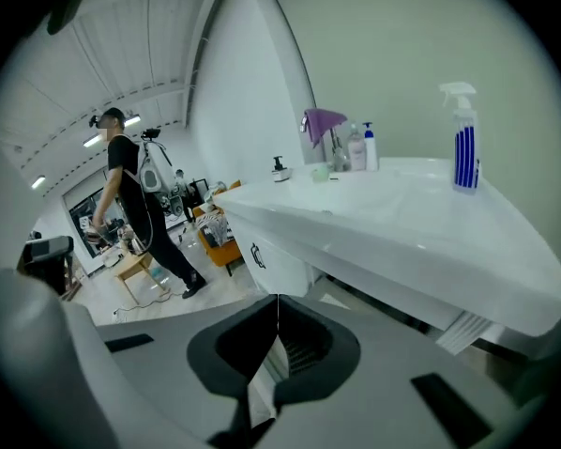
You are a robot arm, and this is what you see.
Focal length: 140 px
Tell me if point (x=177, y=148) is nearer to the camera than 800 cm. yep
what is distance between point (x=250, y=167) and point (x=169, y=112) roughly 343 cm
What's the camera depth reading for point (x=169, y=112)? roughly 240 cm
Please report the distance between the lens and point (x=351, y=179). roughly 49 cm
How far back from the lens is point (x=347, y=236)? roughly 16 cm
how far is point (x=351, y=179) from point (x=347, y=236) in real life roughly 42 cm
